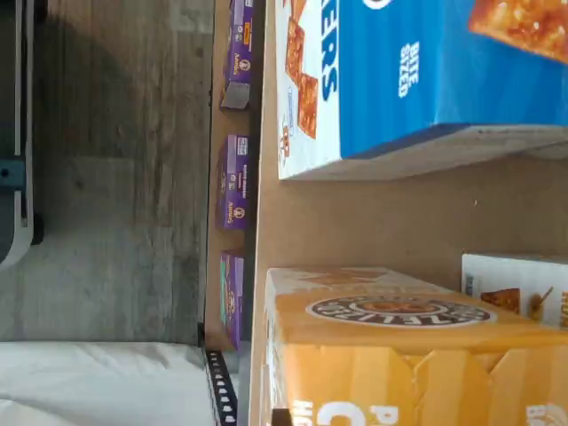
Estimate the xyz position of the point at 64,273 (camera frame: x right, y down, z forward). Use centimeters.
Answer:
(-41.6, 9.4, 98.6)

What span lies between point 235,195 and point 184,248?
29.7 cm

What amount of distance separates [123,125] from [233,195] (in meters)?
0.36

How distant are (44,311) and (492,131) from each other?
39.11 inches

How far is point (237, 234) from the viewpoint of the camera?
3.222 feet

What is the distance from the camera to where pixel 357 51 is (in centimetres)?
18.4

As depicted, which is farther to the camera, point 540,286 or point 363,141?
point 540,286

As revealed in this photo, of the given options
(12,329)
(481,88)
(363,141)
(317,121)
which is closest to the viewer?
(481,88)

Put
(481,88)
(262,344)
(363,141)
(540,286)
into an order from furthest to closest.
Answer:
(262,344) > (540,286) > (363,141) > (481,88)

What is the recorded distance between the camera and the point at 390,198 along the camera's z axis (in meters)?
0.35

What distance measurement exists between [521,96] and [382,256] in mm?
229

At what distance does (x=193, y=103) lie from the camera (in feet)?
3.40

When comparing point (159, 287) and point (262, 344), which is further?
point (159, 287)

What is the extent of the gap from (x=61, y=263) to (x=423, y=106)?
0.97m

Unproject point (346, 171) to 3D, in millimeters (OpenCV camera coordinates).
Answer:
(27, -25, 263)

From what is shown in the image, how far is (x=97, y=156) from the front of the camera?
998mm

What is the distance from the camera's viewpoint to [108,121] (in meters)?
1.00

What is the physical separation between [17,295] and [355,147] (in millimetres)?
950

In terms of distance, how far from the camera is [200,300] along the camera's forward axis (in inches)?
40.74

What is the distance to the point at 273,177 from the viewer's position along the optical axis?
1.095 feet

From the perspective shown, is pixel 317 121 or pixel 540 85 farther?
pixel 317 121

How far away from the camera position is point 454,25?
0.13 metres

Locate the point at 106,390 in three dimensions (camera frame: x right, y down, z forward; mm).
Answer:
(-327, 295, 950)
